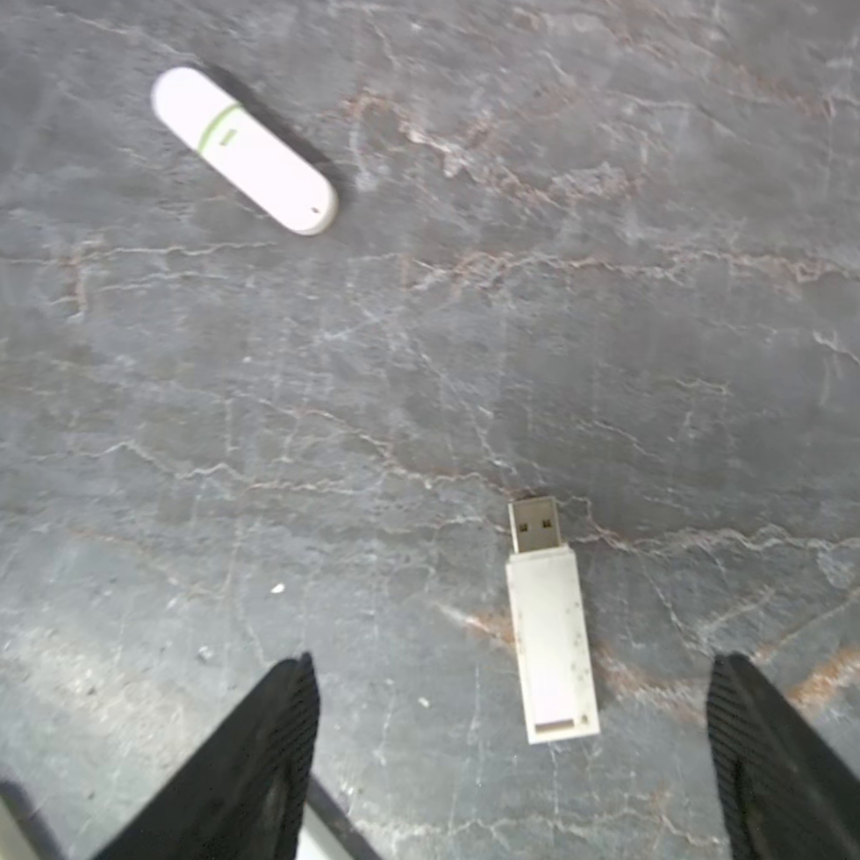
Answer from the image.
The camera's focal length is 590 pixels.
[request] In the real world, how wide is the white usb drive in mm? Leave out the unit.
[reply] 18
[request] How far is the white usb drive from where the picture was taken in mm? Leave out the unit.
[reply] 146
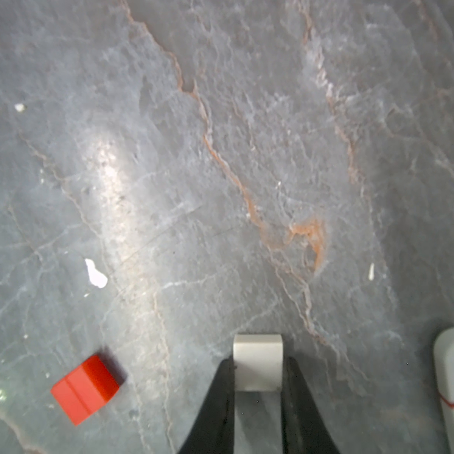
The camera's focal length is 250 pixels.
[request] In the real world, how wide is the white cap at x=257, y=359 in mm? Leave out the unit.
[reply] 18
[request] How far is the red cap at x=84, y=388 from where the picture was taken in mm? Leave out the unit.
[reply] 91
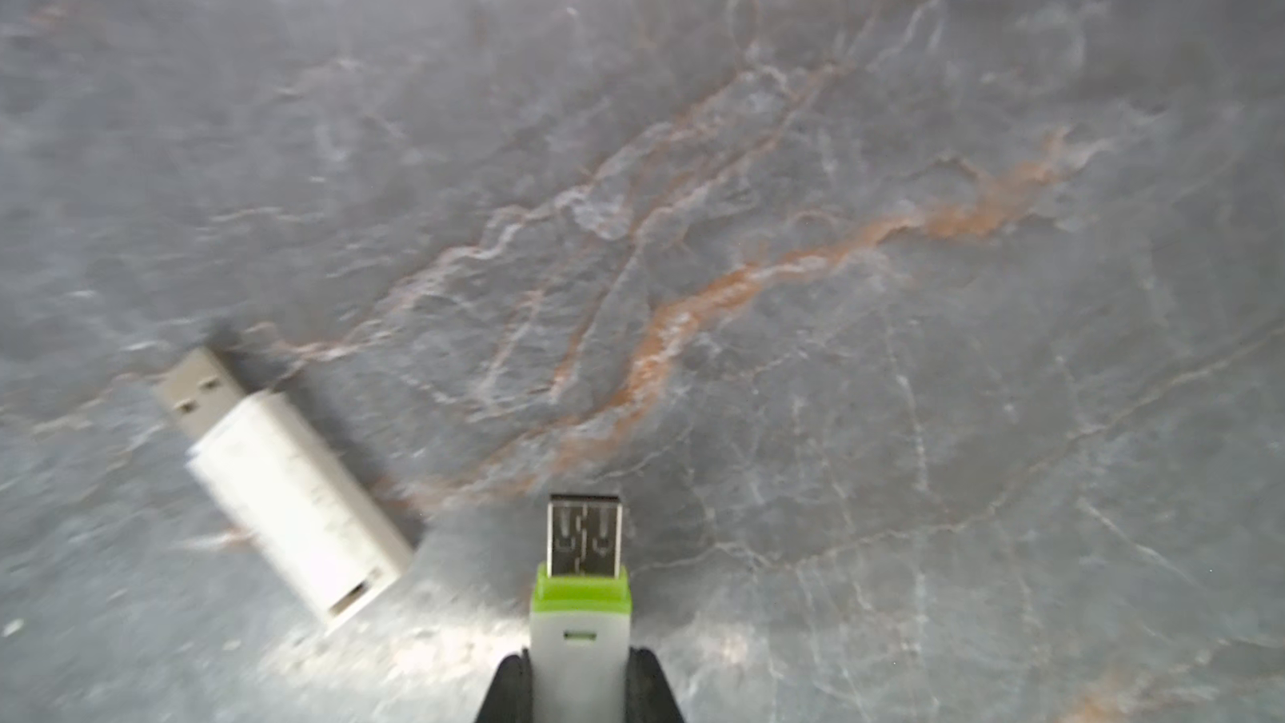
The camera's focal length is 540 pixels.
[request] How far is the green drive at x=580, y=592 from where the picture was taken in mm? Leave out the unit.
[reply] 89
